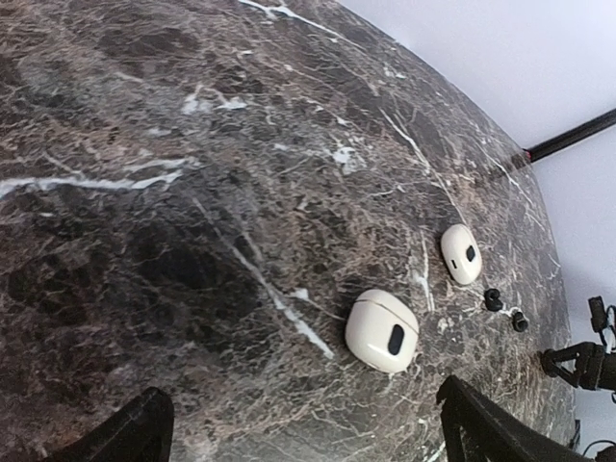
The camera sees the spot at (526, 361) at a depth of 352 millimetres.
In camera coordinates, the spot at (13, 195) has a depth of 109 millimetres.
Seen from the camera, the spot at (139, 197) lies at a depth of 146 millimetres.
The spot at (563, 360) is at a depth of 370 millimetres.
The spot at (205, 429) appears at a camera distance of 129 millimetres.
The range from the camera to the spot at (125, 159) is 147 millimetres.
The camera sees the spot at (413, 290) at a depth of 242 millimetres.
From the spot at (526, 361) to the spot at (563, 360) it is 102 millimetres.
